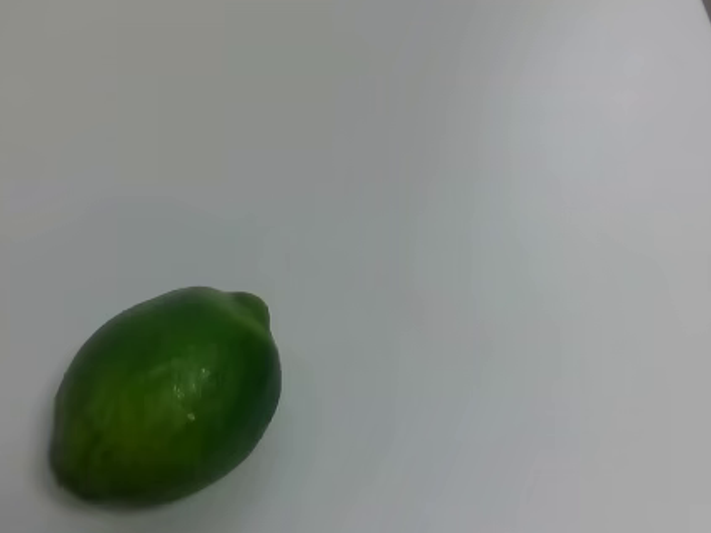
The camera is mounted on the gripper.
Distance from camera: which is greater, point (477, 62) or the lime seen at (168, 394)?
point (477, 62)
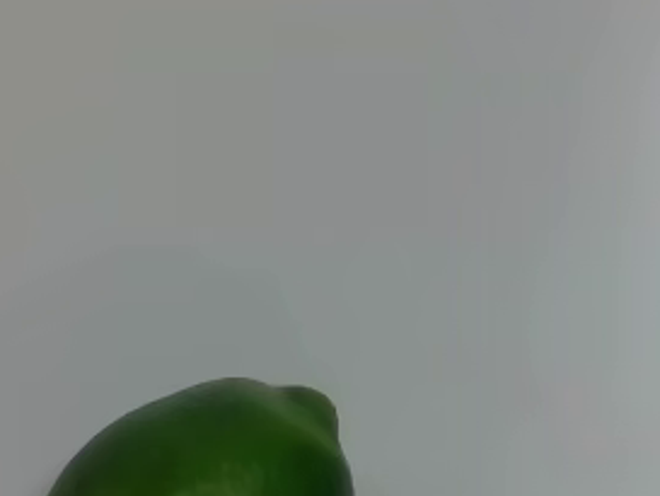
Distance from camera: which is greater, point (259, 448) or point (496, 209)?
point (496, 209)
